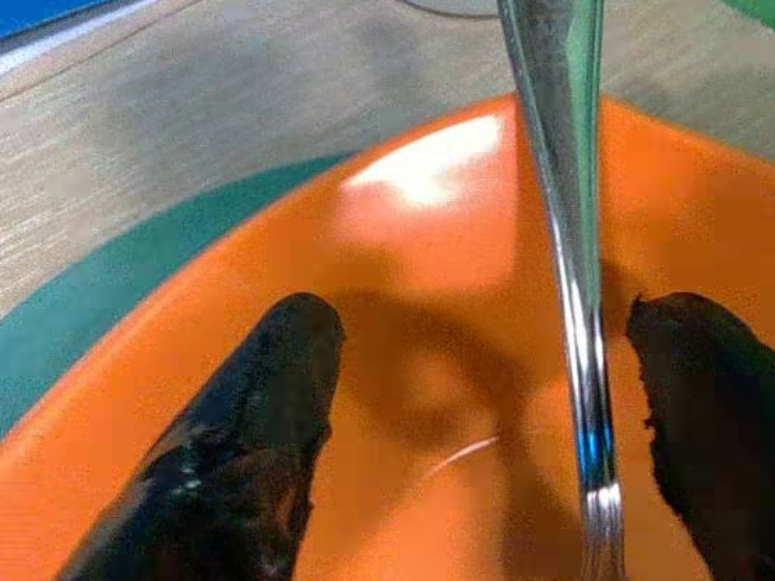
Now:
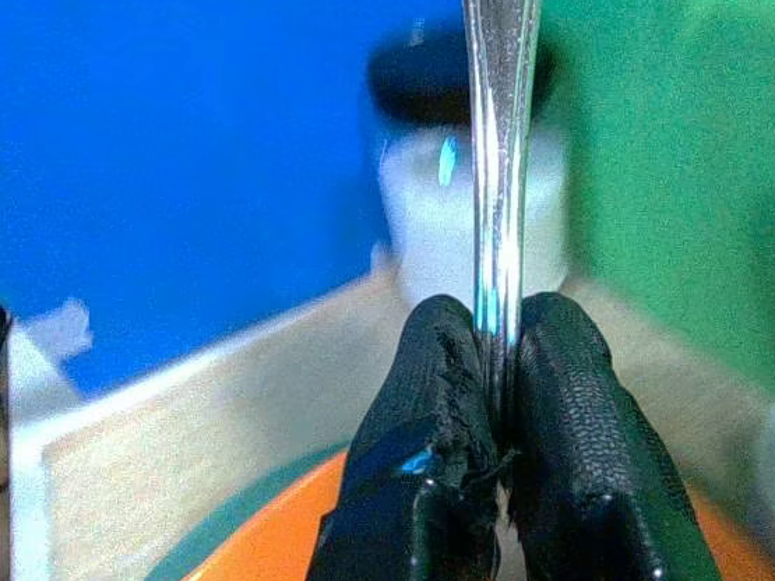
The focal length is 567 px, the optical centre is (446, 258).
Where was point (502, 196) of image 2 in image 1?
moved
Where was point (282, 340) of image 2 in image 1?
[158, 37]
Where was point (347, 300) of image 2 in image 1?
out of view
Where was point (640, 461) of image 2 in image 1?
on the gripper
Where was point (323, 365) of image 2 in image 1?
[230, 77]
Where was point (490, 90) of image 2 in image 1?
moved
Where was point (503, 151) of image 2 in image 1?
moved
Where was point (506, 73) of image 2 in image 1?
moved
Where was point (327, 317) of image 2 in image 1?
[231, 4]
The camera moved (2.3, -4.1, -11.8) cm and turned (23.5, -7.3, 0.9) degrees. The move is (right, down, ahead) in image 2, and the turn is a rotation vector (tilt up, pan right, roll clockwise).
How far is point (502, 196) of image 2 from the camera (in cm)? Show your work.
Match in image 1: it moved, so can't triangulate
Depth by eye ≈ 8.8 cm
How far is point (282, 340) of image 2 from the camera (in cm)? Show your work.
Match in image 1: (158, 37)
Lens distortion: small
With the camera's turn undone = (158, 37) rotated by (-23.5, 7.3, -0.9) degrees = (258, 288)
Shift in y = 288 - 340 = -52 px
Pixels from centre = 288 - 258 = 30 px
Depth = (focal length · move down - pixels from centre · move ahead) / shift = (567 · (-4.1) - 30 · (-11.8)) / (-52) = (-2324.7 - (-354)) / (-52) = -1970.7 / (-52) = 37.9 cm
